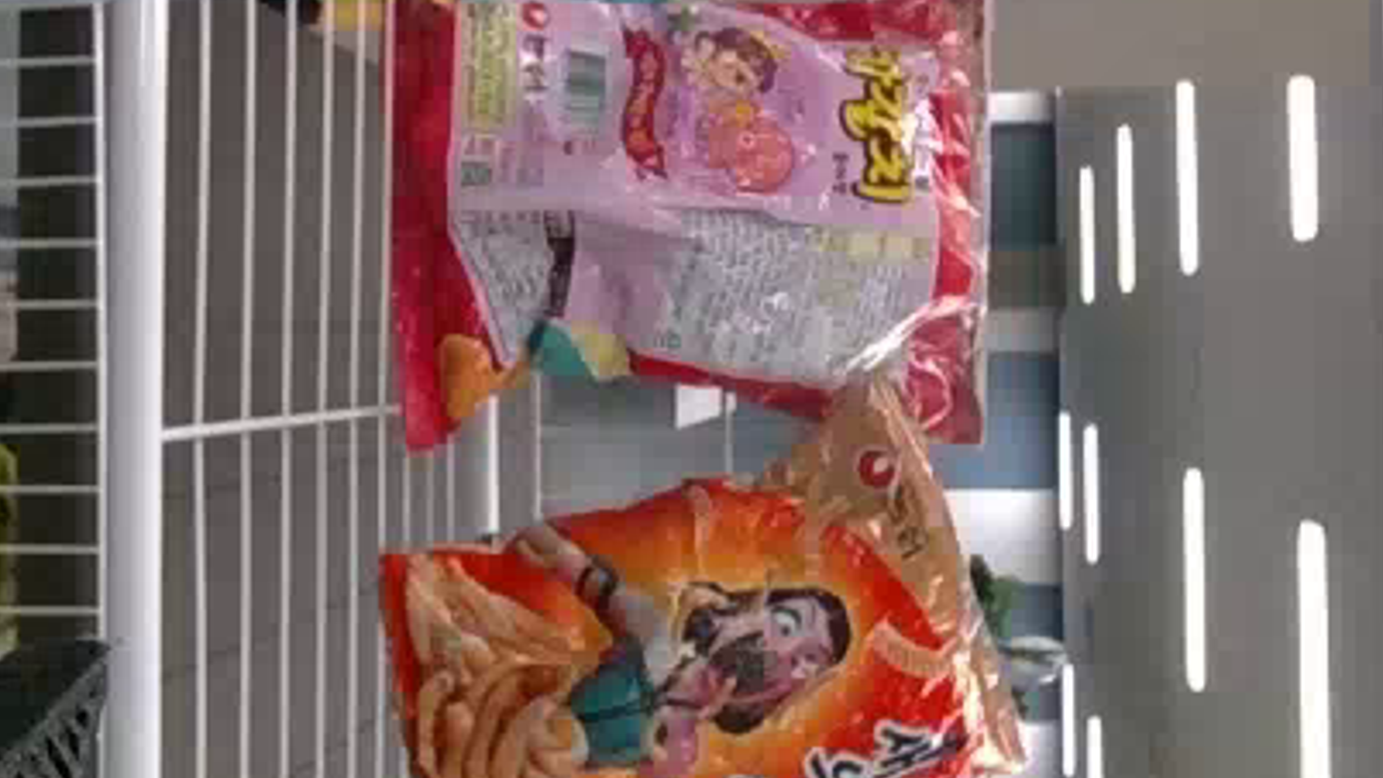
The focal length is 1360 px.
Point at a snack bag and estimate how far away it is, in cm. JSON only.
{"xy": [658, 693], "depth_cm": 44.2}
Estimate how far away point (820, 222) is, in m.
0.461
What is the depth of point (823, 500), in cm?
45.6
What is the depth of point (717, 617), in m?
0.441
